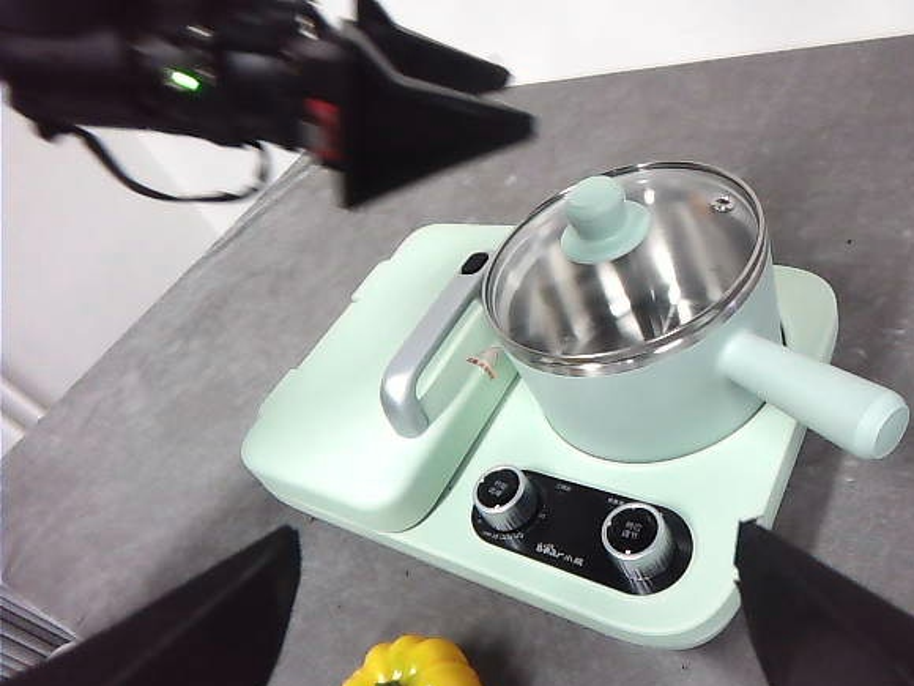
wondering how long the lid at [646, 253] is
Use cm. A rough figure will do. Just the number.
15
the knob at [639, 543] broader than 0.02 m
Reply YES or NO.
YES.
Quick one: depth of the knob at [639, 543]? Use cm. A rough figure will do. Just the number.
35
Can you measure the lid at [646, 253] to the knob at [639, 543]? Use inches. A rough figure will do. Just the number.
6
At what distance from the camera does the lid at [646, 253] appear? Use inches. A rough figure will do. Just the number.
14
